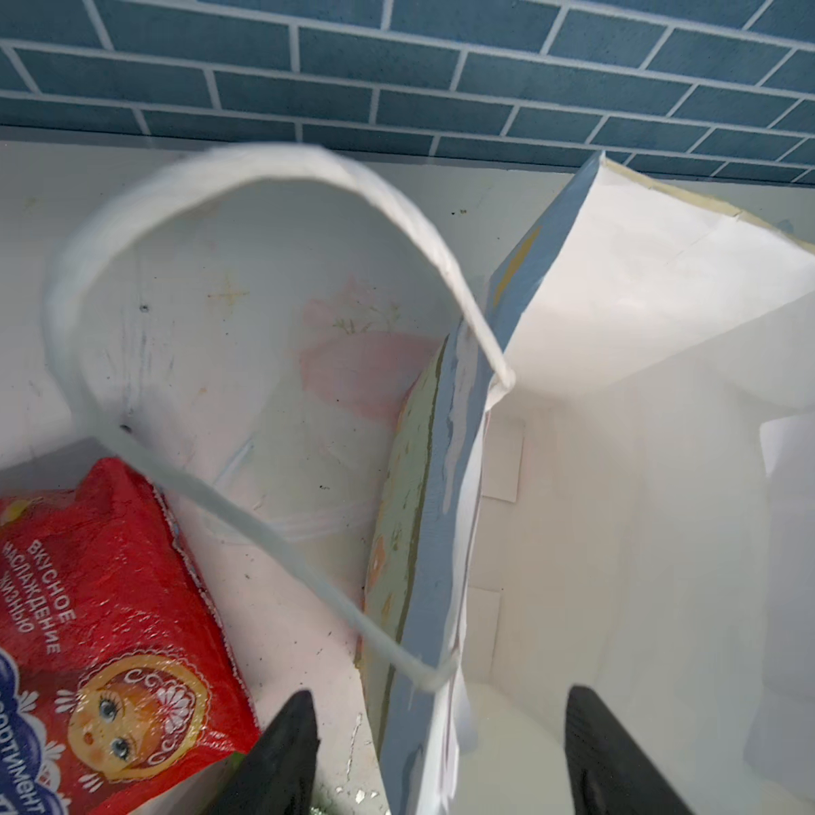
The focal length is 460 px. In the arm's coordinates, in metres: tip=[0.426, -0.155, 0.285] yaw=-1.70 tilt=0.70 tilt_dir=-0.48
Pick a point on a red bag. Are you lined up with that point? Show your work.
Red bag: at (24, 674)
Where the gripper would land if it went straight down: (344, 573)
Error right in the picture ≈ -0.174 m
Error up in the picture ≈ -0.040 m
Picture right, in the arm's axes = (cos(yaw), sin(yaw)) = (cos(-1.70), sin(-1.70)) = (-0.129, -0.992)
Picture up, in the arm's axes = (-sin(yaw), cos(yaw)) = (0.992, -0.129)
Move = error right × picture right + error up × picture up = -0.174 × (-0.129, -0.992) + (-0.040) × (0.992, -0.129) = (-0.017, 0.178) m
New position = tip + move = (0.426, -0.155) + (-0.017, 0.178) = (0.409, 0.023) m
Distance to move = √((-0.017)² + 0.178²) = 0.179 m
Lined up (within 0.02 m)? 0.179 ≥ 0.02, so no
